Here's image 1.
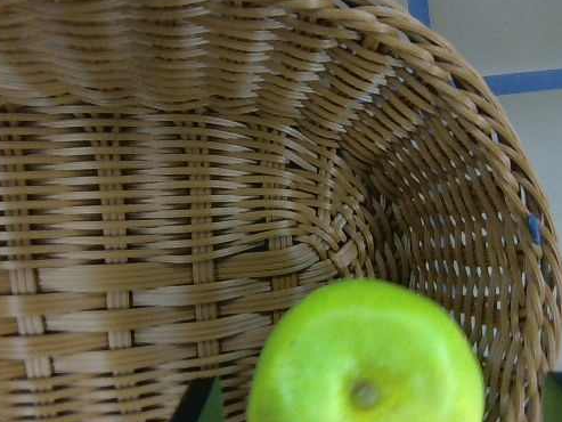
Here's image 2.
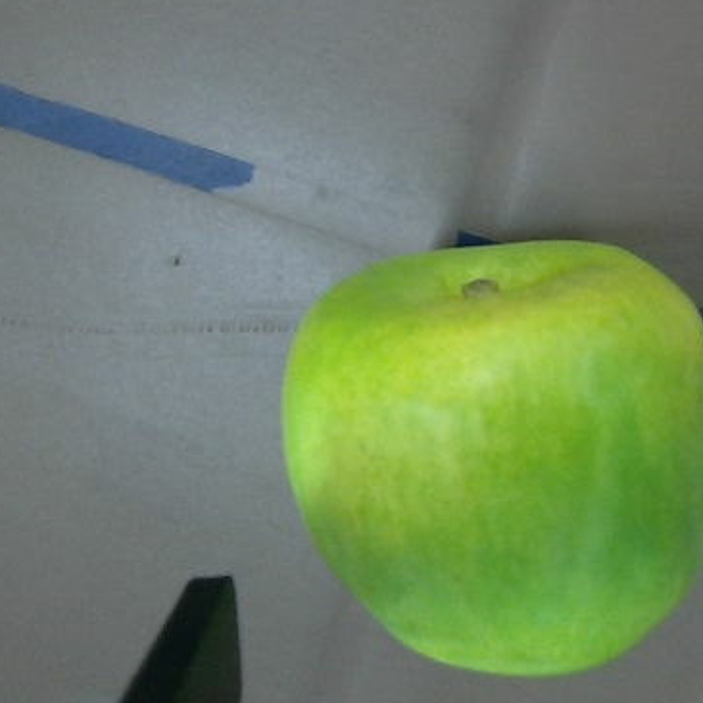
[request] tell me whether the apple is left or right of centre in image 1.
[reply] right
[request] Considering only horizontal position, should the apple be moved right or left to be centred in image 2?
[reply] left
